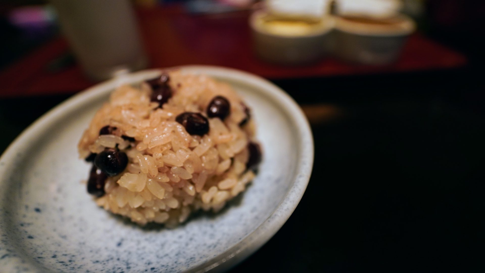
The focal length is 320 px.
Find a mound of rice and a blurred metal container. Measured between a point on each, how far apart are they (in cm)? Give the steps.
Mound of rice: pixel (168, 149), depth ~ 10.8 cm
Blurred metal container: pixel (371, 38), depth ~ 19.7 cm
Offset across the image ~ 12.3 cm
Depth offset = 19.7 - 10.8 = 8.9 cm
Total distance = sqrt(offset across the image**2 + depth offset**2) = sqrt(12.3**2 + 8.9**2) = 15.2 cm
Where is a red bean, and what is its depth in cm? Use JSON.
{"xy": [160, 89], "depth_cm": 12.7}
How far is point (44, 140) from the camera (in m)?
0.129
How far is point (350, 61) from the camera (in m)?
0.209
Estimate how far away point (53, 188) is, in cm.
12.3
